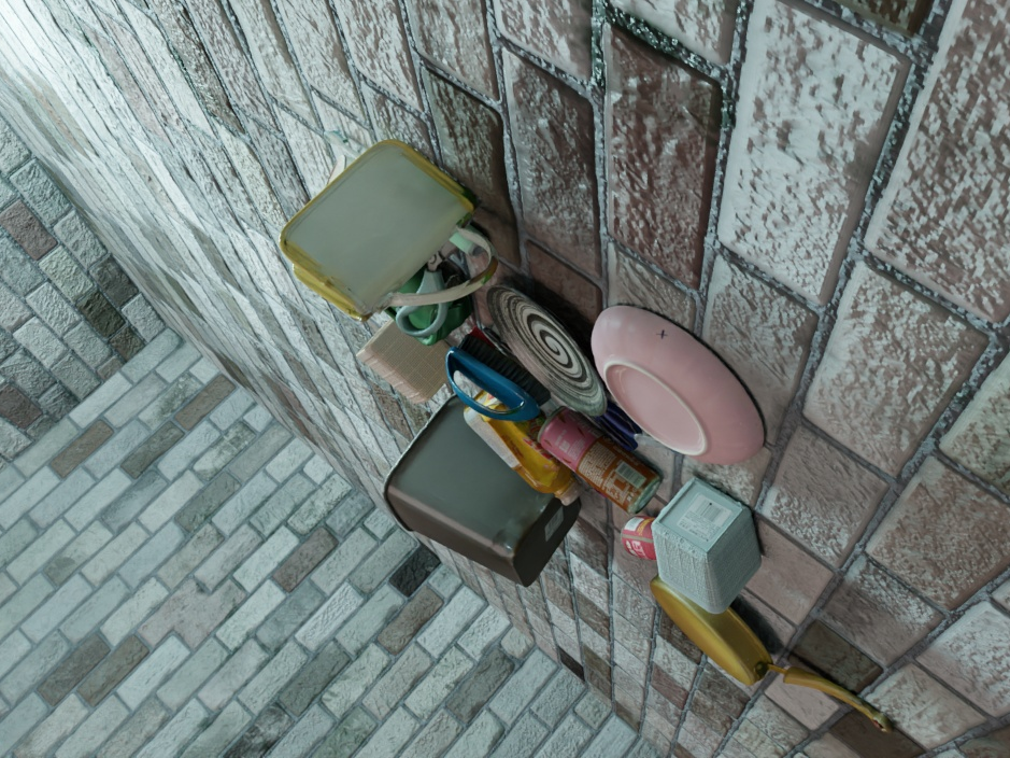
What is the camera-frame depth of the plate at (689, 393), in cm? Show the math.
Edge pixels: (601, 312), (748, 459)
Real size across the view ≈ 19.1 cm
Size in pixels = √((748 - 601)² + (459 - 312)²) = 208 px
Focal length ≈ 990 px
Distance from the camera = focal length × real size / size in pixels = 990 × 19.1 / 208 = 90.9 cm
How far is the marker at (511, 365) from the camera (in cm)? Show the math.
Edge pixels: (465, 336), (550, 398)
Real size across the view ≈ 12.9 cm
Size in pixels = √((550 - 465)² + (398 - 336)²) = 105 px
Distance from the camera = focal length × real size / size in pixels = 990 × 12.9 / 105 = 121.6 cm
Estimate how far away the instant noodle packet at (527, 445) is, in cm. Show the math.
Edge pixels: (483, 391), (544, 493)
Real size across the view ≈ 14.8 cm
Size in pixels = √((544 - 483)² + (493 - 391)²) = 119 px
Distance from the camera = focal length × real size / size in pixels = 990 × 14.8 / 119 = 123.1 cm
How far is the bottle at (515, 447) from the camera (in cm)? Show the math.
Edge pixels: (477, 393), (579, 496)
Real size across the view ≈ 19.2 cm
Size in pixels = √((579 - 477)² + (496 - 393)²) = 145 px
Distance from the camera = focal length × real size / size in pixels = 990 × 19.2 / 145 = 131.1 cm
